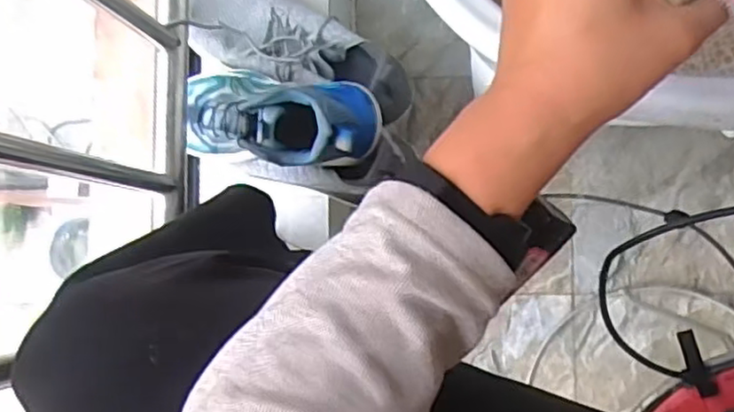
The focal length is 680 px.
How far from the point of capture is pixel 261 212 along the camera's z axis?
705 mm

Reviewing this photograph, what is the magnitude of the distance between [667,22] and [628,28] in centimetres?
1.8

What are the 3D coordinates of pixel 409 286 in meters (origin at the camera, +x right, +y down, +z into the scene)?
(0.017, 0.031, 0.264)

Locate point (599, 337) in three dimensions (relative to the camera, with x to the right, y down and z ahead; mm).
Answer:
(307, 173, 886)

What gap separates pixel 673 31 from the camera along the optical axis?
279 millimetres

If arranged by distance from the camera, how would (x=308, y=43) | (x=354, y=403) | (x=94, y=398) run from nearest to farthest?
(x=354, y=403), (x=94, y=398), (x=308, y=43)

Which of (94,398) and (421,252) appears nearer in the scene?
(421,252)

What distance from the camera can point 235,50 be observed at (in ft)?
2.61

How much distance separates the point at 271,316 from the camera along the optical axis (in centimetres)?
28.4

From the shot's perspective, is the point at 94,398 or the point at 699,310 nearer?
the point at 94,398

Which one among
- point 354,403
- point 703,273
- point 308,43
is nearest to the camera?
point 354,403

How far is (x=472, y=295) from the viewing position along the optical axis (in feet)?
0.91

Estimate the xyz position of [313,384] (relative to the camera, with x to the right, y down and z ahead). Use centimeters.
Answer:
(-2.0, 6.8, 25.9)

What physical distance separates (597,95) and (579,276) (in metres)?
0.66

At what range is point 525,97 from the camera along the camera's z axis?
0.924 feet

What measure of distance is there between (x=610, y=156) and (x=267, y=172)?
452 millimetres

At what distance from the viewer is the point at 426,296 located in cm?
26.7

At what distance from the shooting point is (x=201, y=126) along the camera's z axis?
2.406 feet

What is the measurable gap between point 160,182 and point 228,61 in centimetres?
23.2

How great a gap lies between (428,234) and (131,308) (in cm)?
17.5

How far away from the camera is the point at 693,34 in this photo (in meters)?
0.28

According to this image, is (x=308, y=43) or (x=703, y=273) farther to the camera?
(x=703, y=273)

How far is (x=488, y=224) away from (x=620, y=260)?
679 mm
